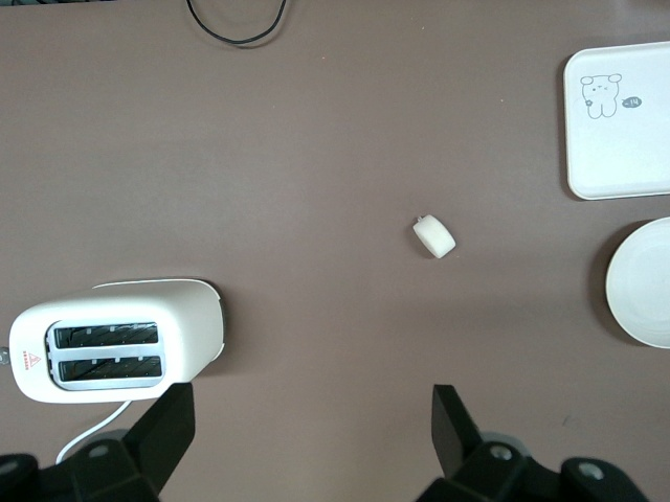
I'm wondering how far the bun @ (x=433, y=235) is from the tray @ (x=627, y=136). -> 336 millimeters
what is distance of the bun @ (x=433, y=235) to the camera -> 587 millimeters
From where this photo was taken, how far away is the tray @ (x=627, y=136)? -> 607 millimeters
Tell me the distance between the camera and the plate @ (x=645, y=282). -> 618 millimeters
What's the 3D distance pixel (x=91, y=178) to the plate @ (x=645, y=282)? -> 874 millimeters
What depth does the camera see pixel (x=44, y=338) at? -> 492 millimeters
Depth to pixel (x=91, y=178), please. -> 630 millimeters
